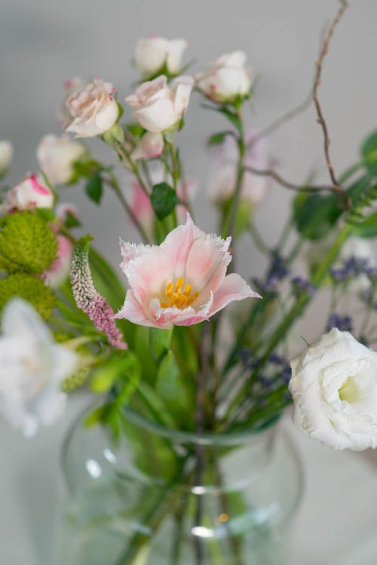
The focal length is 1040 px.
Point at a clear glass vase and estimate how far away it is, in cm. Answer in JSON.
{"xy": [178, 495], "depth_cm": 64.8}
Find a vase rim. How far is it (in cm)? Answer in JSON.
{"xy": [199, 435], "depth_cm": 60.2}
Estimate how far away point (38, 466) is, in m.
0.863
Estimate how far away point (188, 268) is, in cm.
48.0
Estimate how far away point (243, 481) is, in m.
0.682
